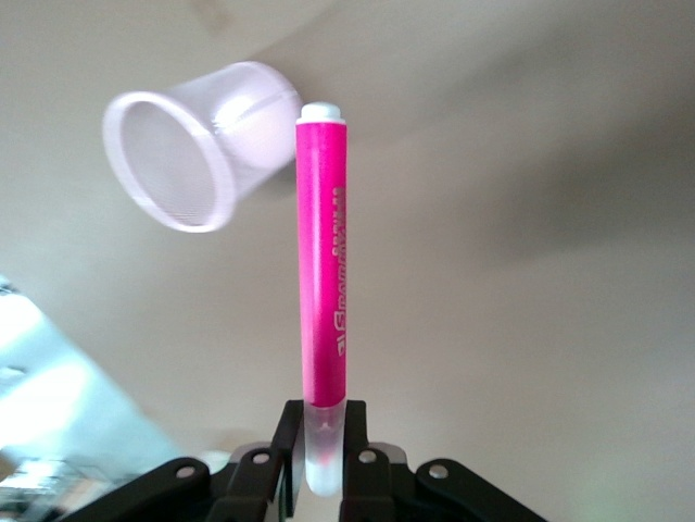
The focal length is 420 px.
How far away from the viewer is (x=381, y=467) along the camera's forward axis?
0.113 m

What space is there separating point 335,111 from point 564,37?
0.557 feet

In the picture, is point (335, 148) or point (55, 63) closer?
point (335, 148)

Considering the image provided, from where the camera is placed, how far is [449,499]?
9.8 centimetres

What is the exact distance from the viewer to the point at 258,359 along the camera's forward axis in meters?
0.526

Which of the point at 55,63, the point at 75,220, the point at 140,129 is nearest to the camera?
the point at 140,129

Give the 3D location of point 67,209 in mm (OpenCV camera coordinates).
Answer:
(-343, -68, 505)

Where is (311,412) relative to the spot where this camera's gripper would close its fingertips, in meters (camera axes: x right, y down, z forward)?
(-0.003, -0.013, -0.025)

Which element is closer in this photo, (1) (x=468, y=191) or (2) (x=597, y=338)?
(1) (x=468, y=191)

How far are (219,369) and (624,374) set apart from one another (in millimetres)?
480

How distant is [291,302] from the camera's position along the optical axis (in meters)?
0.433

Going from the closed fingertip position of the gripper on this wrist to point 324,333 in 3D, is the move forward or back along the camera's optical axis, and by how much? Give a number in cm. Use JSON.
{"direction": "back", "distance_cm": 3.5}

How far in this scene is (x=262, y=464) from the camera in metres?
0.114

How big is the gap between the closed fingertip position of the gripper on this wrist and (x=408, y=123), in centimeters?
19.5

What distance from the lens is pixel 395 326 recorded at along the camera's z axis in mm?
391

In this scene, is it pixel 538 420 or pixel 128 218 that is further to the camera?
pixel 128 218

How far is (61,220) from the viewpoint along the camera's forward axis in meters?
0.527

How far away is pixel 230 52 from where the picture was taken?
295 millimetres

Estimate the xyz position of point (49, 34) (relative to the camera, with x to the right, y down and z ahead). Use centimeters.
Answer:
(-25.6, -19.6, 35.5)

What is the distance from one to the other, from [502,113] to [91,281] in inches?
22.87

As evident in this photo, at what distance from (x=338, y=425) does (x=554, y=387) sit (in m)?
0.282

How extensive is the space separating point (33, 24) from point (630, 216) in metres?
0.484

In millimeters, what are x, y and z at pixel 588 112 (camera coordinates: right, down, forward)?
(130, -84, 229)

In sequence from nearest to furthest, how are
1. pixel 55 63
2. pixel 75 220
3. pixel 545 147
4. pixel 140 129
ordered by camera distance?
pixel 545 147, pixel 140 129, pixel 55 63, pixel 75 220

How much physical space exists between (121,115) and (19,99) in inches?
10.93

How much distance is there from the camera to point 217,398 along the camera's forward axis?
0.646 meters

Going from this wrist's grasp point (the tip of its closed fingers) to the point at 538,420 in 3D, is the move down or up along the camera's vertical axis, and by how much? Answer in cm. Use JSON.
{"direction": "down", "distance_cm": 8.0}
